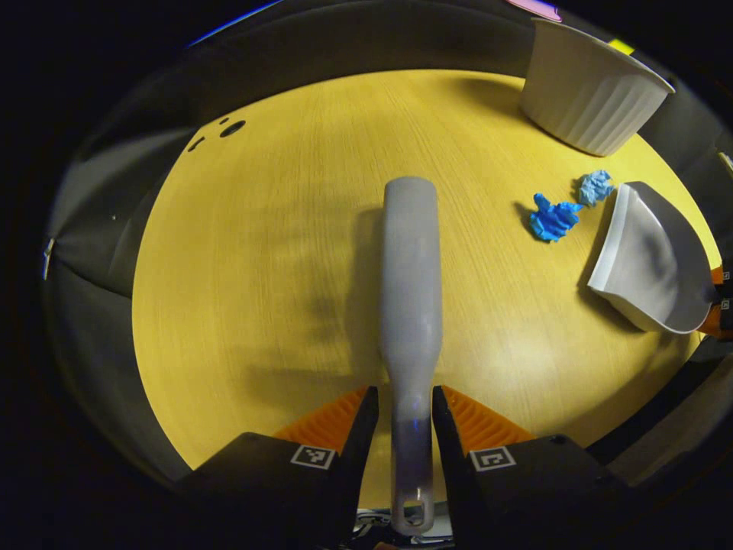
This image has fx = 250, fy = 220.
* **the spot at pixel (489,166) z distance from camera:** 22.1 cm.
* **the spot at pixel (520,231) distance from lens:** 19.5 cm.
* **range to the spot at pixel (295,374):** 18.7 cm.
